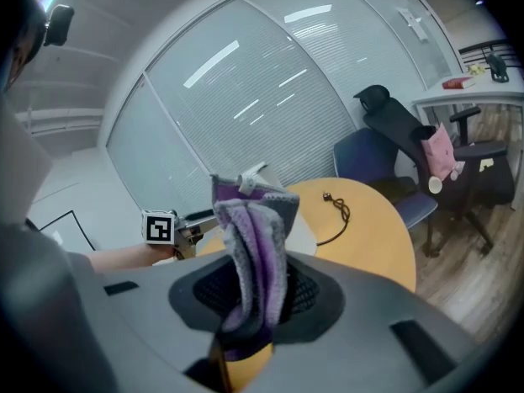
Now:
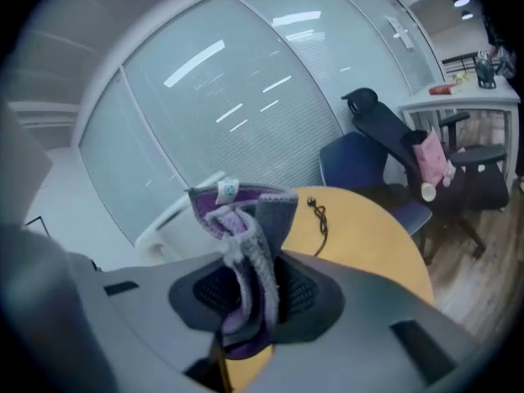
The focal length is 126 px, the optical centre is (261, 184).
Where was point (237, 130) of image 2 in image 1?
[255, 124]
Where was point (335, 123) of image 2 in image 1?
[348, 118]
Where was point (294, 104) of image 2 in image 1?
[309, 100]
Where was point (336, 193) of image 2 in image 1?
[348, 185]
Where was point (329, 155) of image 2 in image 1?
[342, 149]
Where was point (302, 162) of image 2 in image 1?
[316, 155]
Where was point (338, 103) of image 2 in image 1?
[351, 100]
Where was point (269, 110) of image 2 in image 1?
[285, 106]
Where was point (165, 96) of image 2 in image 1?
[186, 96]
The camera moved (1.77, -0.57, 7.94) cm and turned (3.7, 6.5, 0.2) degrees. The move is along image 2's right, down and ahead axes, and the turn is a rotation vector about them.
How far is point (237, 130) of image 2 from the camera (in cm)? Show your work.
Match in image 1: (255, 124)
Lens distortion: small
With the camera's turn undone = (255, 124) rotated by (-3.7, -6.5, -0.2) degrees = (241, 133)
Shift in x = 241 - 237 = 4 px, too small to triangulate
Depth ≈ 72.2 cm
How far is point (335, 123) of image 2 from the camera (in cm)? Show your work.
Match in image 1: (348, 118)
Lens distortion: too large to triangulate
Depth ≈ 72.5 cm
